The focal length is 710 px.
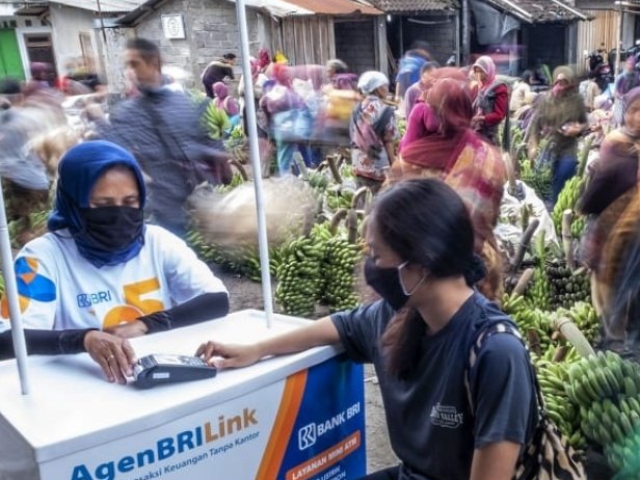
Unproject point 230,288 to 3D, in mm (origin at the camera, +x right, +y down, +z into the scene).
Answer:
(-724, 429, 6980)

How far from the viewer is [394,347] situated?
1.90m

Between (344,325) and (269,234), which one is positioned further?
(269,234)

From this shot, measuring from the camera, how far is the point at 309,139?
9.39m

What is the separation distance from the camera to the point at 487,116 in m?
5.29

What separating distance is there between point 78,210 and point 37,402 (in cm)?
79

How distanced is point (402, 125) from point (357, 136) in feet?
9.73

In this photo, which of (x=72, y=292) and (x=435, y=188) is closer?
(x=435, y=188)

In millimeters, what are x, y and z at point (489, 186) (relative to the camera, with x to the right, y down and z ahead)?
(1070, -337, 4354)

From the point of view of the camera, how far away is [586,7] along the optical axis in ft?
73.8

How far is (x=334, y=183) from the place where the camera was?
8.07 m

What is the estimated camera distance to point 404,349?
1.89 meters

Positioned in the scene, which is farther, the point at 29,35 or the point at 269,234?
the point at 29,35

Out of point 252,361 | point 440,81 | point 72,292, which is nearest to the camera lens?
point 252,361

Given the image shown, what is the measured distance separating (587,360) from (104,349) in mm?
2603

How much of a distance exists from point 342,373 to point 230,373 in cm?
36

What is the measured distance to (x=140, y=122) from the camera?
190 inches

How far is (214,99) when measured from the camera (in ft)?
37.8

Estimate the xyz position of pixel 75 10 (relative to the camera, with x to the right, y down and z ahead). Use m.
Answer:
(-6.46, -6.50, 22.50)

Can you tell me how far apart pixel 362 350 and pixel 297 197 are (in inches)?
183

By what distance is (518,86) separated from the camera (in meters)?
12.0

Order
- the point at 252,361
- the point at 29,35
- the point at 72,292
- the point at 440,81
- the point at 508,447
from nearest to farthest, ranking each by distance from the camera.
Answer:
the point at 508,447, the point at 252,361, the point at 72,292, the point at 440,81, the point at 29,35

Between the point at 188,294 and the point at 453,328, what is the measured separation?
3.61 feet
